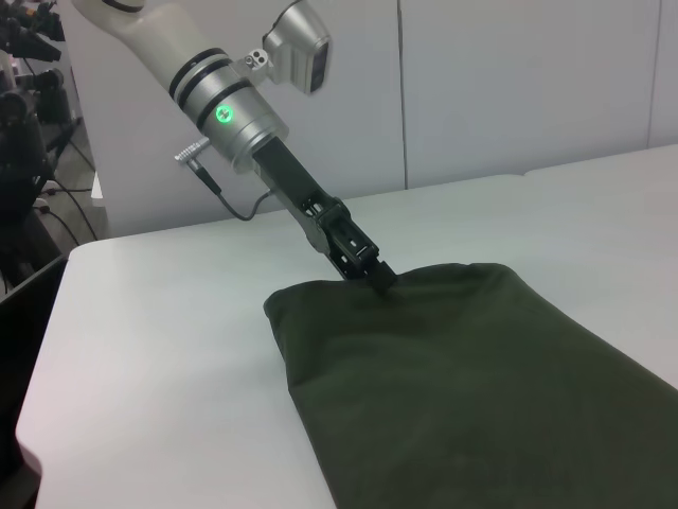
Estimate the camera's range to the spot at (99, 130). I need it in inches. about 30.4 in
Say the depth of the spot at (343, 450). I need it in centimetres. about 37.7 cm
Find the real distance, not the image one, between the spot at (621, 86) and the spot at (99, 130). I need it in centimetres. about 69.8 cm
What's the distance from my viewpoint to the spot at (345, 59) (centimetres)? about 80.0 cm
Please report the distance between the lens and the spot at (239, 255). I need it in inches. about 27.6 in
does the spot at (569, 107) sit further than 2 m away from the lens no
